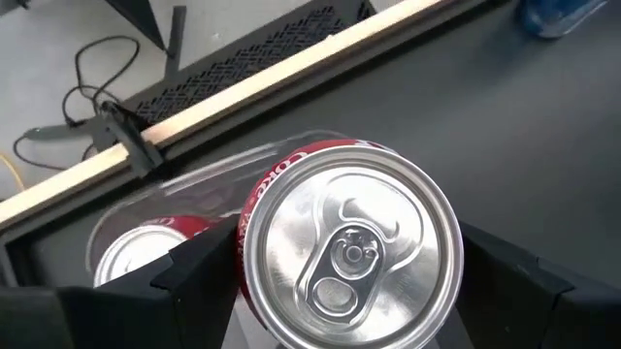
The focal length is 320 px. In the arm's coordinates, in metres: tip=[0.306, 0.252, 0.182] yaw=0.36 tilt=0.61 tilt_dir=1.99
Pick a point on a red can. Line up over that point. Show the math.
Red can: pixel (349, 254)
Where the gripper would land: (342, 232)
Gap right in the image ≈ 0.000 m
Gap up in the image ≈ -0.009 m
Image right, in the arm's axes = (cos(yaw), sin(yaw)) = (cos(0.36), sin(0.36)) = (0.936, 0.352)
Image up, in the arm's axes = (-sin(yaw), cos(yaw)) = (-0.352, 0.936)
Move = gap right · image right + gap up · image up = 0.000 · (0.936, 0.352) + (-0.009) · (-0.352, 0.936) = (0.003, -0.008) m
Goal = tip + move = (0.306, 0.252) + (0.003, -0.008) = (0.309, 0.244) m
Length of the move = √(0.003² + (-0.008)²) = 0.009 m
Lined up before moving (within 0.02 m)? 0.009 < 0.02, so yes
